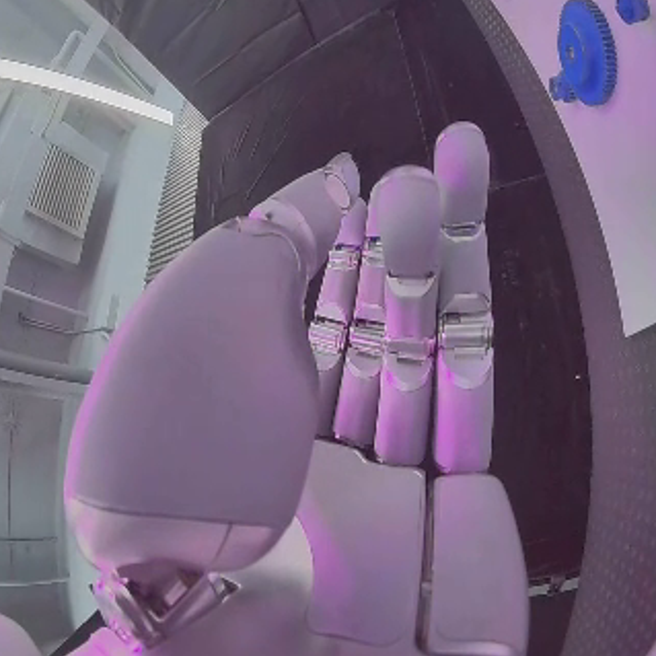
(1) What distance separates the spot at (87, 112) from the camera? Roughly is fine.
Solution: approximately 1.3m
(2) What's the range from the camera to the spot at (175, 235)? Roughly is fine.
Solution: approximately 1.2m
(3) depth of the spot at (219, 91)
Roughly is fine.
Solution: approximately 1.2m
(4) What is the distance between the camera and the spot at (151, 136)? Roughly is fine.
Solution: approximately 1.6m
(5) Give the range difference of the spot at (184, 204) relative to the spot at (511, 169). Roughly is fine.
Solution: approximately 0.5m
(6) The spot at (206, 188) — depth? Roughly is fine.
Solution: approximately 1.2m
